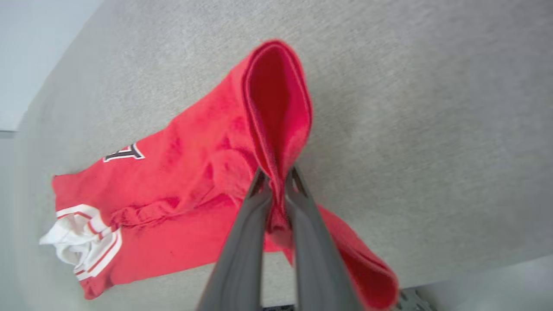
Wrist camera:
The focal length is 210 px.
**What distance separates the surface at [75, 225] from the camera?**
~0.284 m

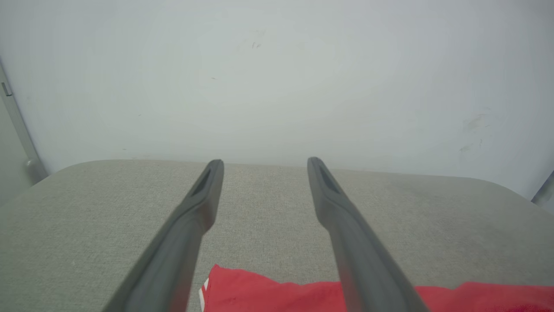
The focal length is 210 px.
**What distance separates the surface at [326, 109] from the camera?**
~0.625 m

